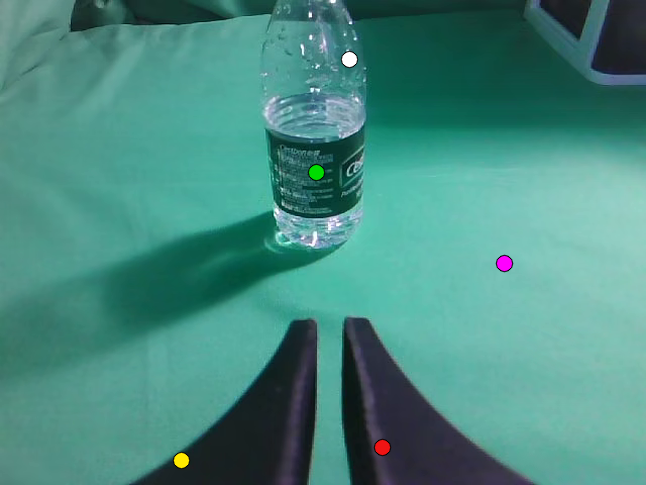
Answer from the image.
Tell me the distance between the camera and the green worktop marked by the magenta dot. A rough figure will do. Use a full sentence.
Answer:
Measured from the camera, the green worktop marked by the magenta dot is 0.32 metres away.
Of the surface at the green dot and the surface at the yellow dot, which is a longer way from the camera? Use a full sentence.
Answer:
Seen from the camera, of the surface at the green dot and the surface at the yellow dot the further one is the surface at the green dot.
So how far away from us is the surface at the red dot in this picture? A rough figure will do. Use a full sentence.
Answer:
Looking through the camera, the surface at the red dot is about 0.08 metres away.
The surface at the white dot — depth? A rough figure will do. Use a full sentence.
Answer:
The distance between the lens and the surface at the white dot is 0.27 metres.
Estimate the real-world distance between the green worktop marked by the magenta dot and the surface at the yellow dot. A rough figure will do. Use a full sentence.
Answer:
Measured in 3D, the distance from the green worktop marked by the magenta dot to the surface at the yellow dot is 0.28 metres.
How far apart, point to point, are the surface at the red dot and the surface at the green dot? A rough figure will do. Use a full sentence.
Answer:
A straight line from the surface at the red dot to the surface at the green dot would be 0.22 metres long.
